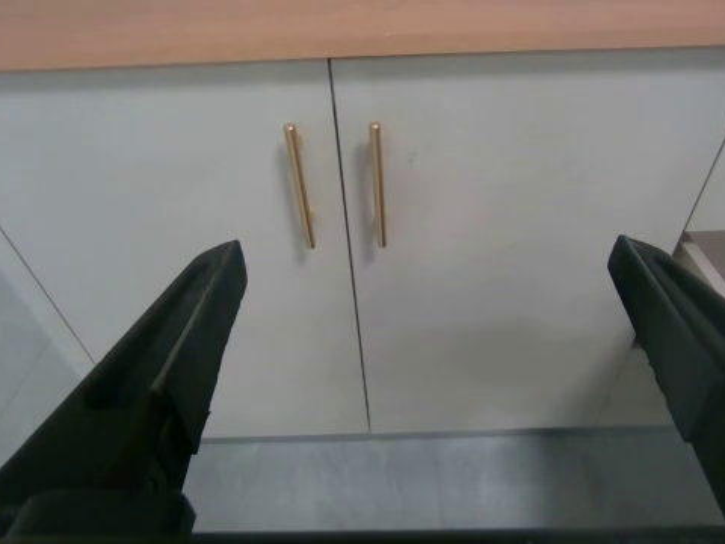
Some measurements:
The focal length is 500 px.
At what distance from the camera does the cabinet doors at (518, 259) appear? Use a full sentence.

The distance between the lens and the cabinet doors at (518, 259) is 23.9 inches.

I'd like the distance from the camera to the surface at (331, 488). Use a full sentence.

The estimated depth of the surface at (331, 488) from the camera is 36.6 inches.

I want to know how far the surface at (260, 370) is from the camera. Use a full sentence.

From where the picture was taken, the surface at (260, 370) is about 30.0 inches away.

